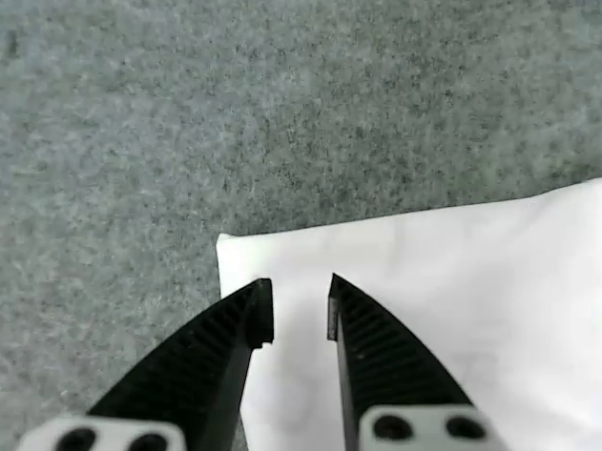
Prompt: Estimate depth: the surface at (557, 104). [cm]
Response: 17.1

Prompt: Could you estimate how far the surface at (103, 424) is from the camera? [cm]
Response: 7.4

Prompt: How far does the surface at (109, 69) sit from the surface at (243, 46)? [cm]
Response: 4.8

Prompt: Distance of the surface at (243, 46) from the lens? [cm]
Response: 15.6

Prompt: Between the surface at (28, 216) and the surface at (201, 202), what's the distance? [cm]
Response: 6.0

